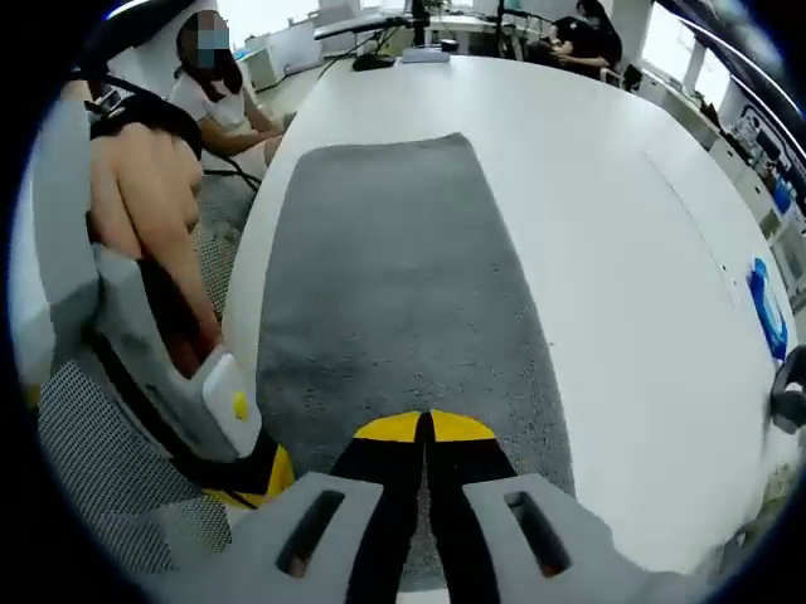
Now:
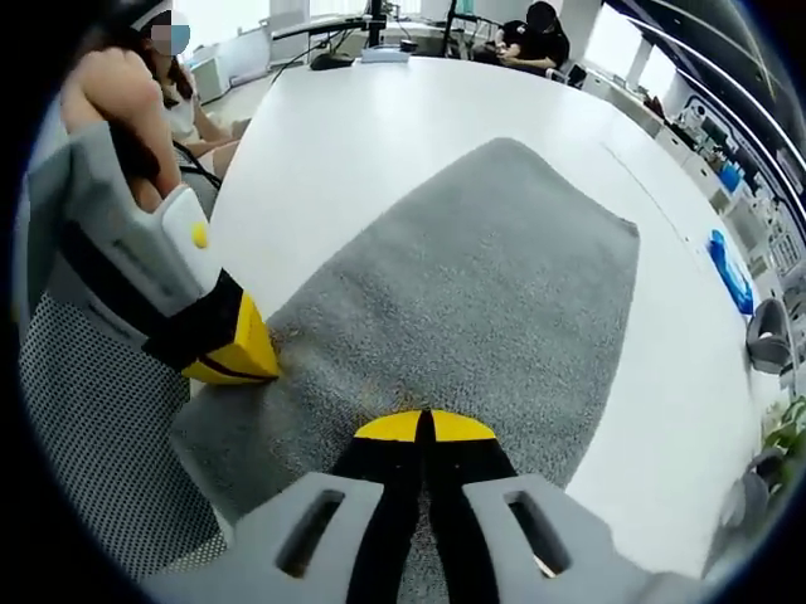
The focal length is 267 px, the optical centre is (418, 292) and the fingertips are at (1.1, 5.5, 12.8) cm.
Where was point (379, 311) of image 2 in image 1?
[385, 322]
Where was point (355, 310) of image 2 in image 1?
[362, 320]
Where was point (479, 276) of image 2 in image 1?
[485, 291]
